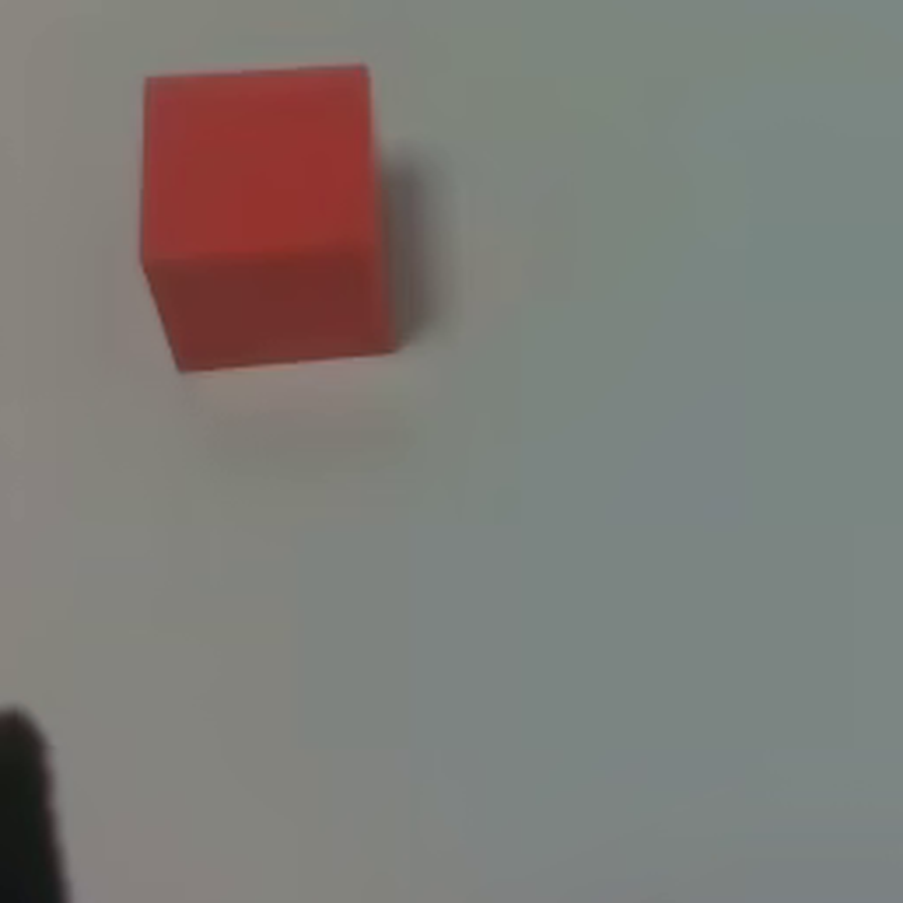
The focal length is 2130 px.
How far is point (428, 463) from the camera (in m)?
0.390
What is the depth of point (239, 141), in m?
0.382
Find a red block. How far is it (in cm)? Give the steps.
Location: (260, 201)
Edge pixels: (248, 73), (274, 362)
Size in pixels = sqrt((274 - 248)^2 + (362 - 73)^2) = 290 px
Actual size ≈ 5.4 cm
Depth = focal length * actual size / size in pixels = 2130 * 5.4 / 290 = 39.7 cm
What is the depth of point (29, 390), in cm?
39.2
